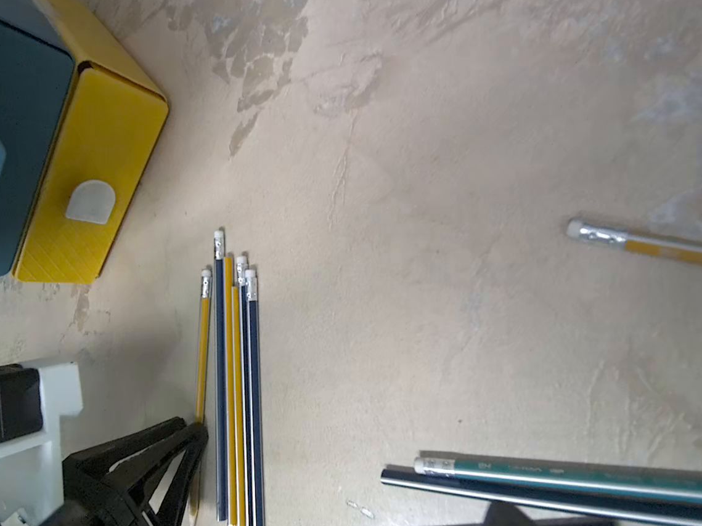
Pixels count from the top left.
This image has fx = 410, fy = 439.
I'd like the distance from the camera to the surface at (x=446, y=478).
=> 20 centimeters or so.
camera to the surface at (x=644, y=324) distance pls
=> 17 centimeters, roughly.
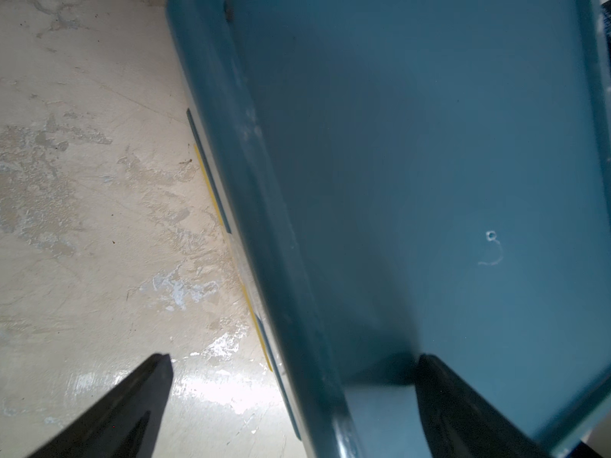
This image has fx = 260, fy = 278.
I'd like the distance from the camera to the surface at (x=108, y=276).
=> 24 centimeters or so.
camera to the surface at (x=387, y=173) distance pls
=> 9 centimeters, roughly.
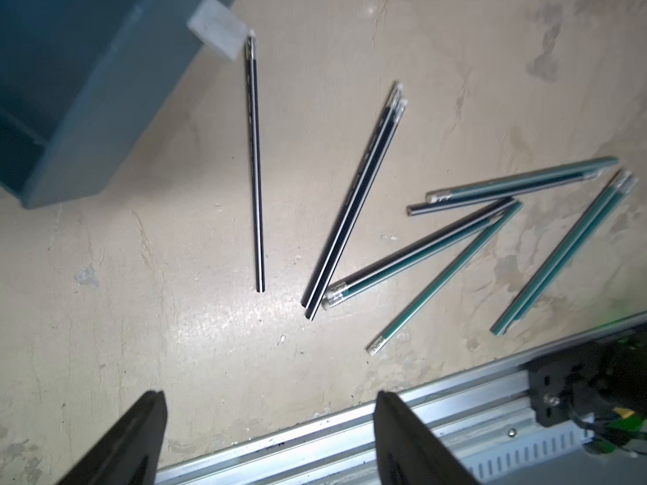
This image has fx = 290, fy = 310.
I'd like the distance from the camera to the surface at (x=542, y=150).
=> 29 centimeters or so.
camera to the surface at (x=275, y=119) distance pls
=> 22 centimeters, roughly.
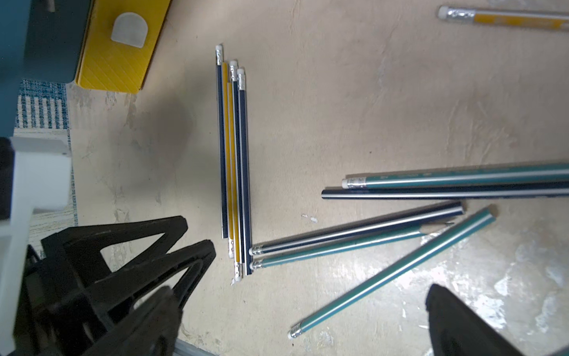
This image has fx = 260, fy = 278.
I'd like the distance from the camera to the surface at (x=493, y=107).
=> 14 centimeters or so.
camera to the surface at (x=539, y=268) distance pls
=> 14 centimeters, roughly.
